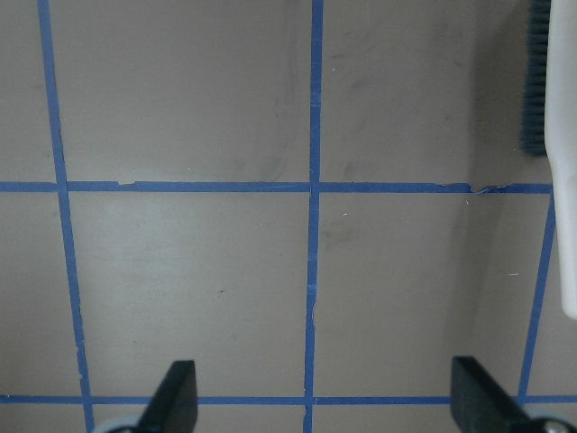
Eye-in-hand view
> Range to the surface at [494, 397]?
The surface at [494, 397] sits about 0.117 metres away.
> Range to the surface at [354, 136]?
The surface at [354, 136] sits about 0.398 metres away.
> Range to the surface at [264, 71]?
The surface at [264, 71] sits about 0.383 metres away.
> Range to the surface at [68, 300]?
The surface at [68, 300] sits about 0.435 metres away.
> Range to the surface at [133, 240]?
The surface at [133, 240] sits about 0.420 metres away.
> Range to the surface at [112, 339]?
The surface at [112, 339] sits about 0.446 metres away.
